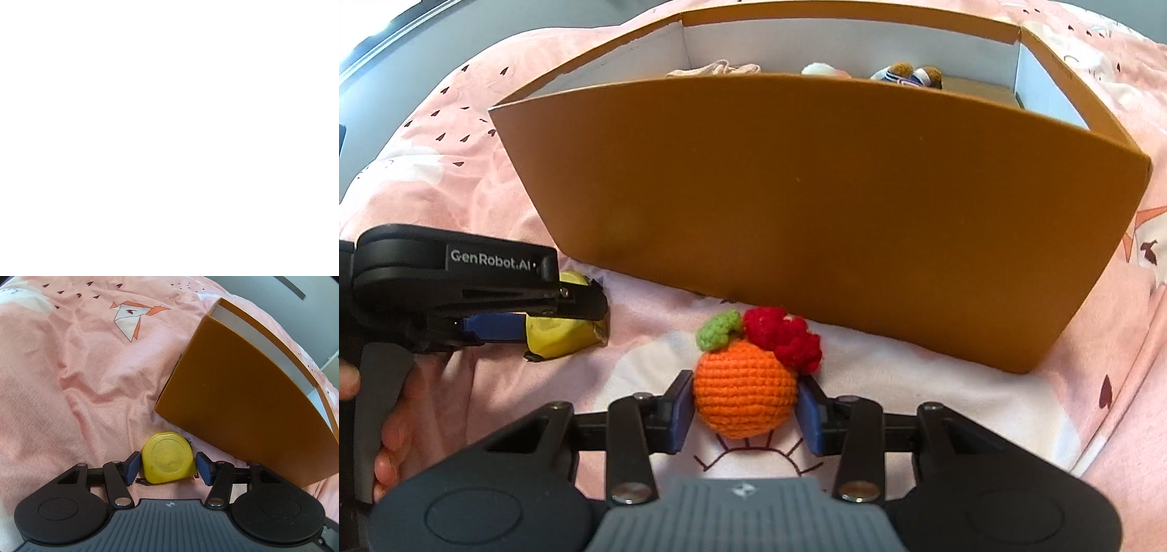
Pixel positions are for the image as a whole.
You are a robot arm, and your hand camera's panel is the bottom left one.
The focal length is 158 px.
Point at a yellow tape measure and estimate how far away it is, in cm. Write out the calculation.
Position in the image: (168, 457)
Edges: (142, 462), (192, 451)
Size in the image = √((192 - 142)² + (462 - 451)²) = 51 px
True size ≈ 4.7 cm
Distance from the camera = focal length · true size / size in the image = 158 · 4.7 / 51 = 14.6 cm
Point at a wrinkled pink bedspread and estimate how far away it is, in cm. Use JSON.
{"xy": [74, 371], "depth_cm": 14.1}
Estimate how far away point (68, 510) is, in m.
0.05
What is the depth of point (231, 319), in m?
0.24
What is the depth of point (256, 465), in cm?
8.9
